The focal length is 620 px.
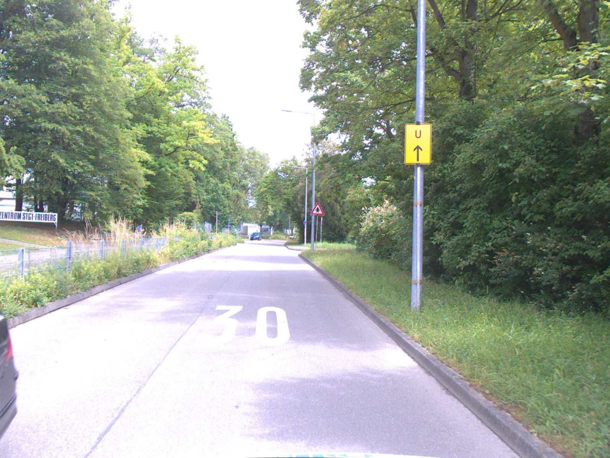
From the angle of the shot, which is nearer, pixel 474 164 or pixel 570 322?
pixel 570 322

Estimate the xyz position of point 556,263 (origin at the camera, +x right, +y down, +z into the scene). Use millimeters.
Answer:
(3700, 477, 9122)

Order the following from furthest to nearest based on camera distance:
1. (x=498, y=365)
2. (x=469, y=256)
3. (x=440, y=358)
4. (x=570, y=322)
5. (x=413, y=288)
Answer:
(x=413, y=288) → (x=469, y=256) → (x=570, y=322) → (x=440, y=358) → (x=498, y=365)

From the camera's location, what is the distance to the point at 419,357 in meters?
7.33

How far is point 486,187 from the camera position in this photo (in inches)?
418

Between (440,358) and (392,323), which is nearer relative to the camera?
(440,358)

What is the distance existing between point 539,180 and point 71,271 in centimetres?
888

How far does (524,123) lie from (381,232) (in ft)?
42.8

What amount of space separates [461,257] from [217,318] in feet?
16.3

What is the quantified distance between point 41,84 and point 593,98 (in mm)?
34311

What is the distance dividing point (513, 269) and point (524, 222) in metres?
0.79

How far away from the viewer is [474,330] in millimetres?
7346

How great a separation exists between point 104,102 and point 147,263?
17488mm

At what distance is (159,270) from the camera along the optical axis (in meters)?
20.4

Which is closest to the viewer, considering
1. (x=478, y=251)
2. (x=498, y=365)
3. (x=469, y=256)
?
(x=498, y=365)

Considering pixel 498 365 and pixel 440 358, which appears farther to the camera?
pixel 440 358

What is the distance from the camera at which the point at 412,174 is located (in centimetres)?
1445

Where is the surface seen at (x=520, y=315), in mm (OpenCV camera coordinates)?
(2914, 1120, 8405)

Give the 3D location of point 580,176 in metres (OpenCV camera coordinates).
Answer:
(4.06, -0.74, 9.15)

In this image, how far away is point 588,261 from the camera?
935 centimetres

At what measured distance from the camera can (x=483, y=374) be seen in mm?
5841

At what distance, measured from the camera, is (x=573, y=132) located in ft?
35.6

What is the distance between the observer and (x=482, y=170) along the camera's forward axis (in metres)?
10.6
